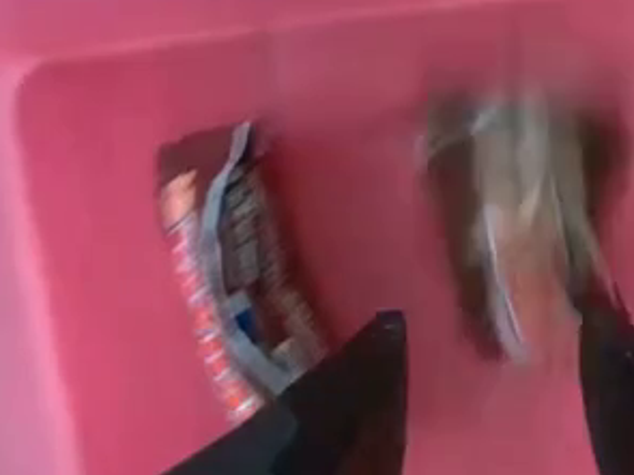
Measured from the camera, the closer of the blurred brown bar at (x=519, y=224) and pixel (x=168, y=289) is the blurred brown bar at (x=519, y=224).
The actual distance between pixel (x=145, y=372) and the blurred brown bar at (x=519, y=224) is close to 11.9 centimeters.
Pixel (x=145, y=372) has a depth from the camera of 21.7 centimeters.
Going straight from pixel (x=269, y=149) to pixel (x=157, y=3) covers 4.6 centimeters.
